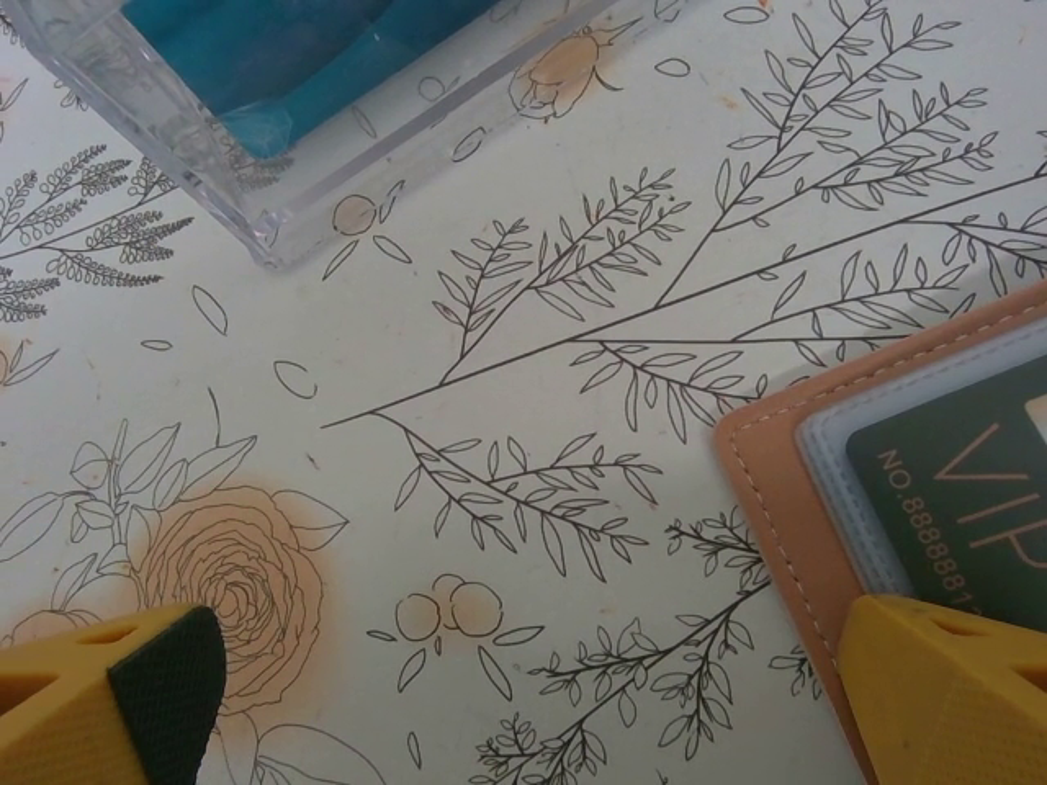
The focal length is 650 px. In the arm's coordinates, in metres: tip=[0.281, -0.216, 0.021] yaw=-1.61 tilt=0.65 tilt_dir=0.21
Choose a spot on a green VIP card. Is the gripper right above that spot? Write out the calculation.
Green VIP card: at (966, 491)
Going straight down, the gripper lands at: (546, 616)
Error right in the image ≈ 0.062 m
Error up in the image ≈ 0.019 m
Image right, in the arm's axes = (cos(yaw), sin(yaw)) = (cos(-1.61), sin(-1.61)) = (-0.039, -0.999)
Image up, in the arm's axes = (-sin(yaw), cos(yaw)) = (0.999, -0.039)
Move = error right × image right + error up × image up = 0.062 × (-0.039, -0.999) + 0.019 × (0.999, -0.039) = (0.017, -0.063) m
Target = tip + move = (0.281, -0.216) + (0.017, -0.063) = (0.298, -0.279) m
Distance to move = √(0.017² + (-0.063)²) = 0.065 m
Lined up (within 0.02 m)? 0.065 ≥ 0.02, so no
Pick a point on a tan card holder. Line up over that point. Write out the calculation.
Tan card holder: at (782, 491)
Going straight down, the gripper lands at: (546, 616)
Error right in the image ≈ 0.039 m
Error up in the image ≈ 0.020 m
Image right, in the arm's axes = (cos(yaw), sin(yaw)) = (cos(-1.61), sin(-1.61)) = (-0.039, -0.999)
Image up, in the arm's axes = (-sin(yaw), cos(yaw)) = (0.999, -0.039)
Move = error right × image right + error up × image up = 0.039 × (-0.039, -0.999) + 0.020 × (0.999, -0.039) = (0.018, -0.040) m
Target = tip + move = (0.281, -0.216) + (0.018, -0.040) = (0.299, -0.256) m
Distance to move = √(0.018² + (-0.040)²) = 0.044 m
Already lined up (within 0.02 m)? 0.044 ≥ 0.02, so no
